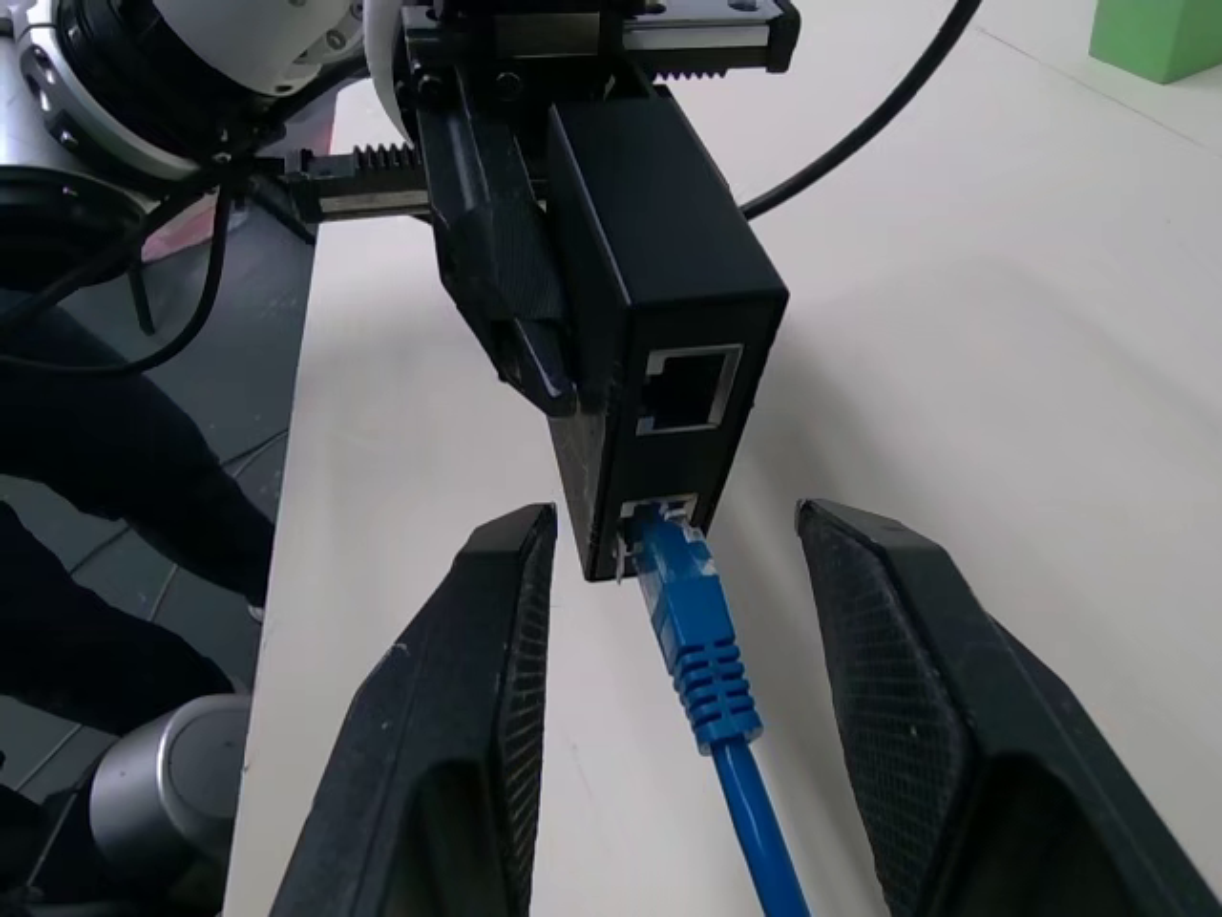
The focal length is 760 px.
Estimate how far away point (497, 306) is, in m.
0.107
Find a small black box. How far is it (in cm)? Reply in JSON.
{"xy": [676, 291], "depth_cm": 8.7}
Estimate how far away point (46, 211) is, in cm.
22.2
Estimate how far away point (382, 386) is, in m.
0.298
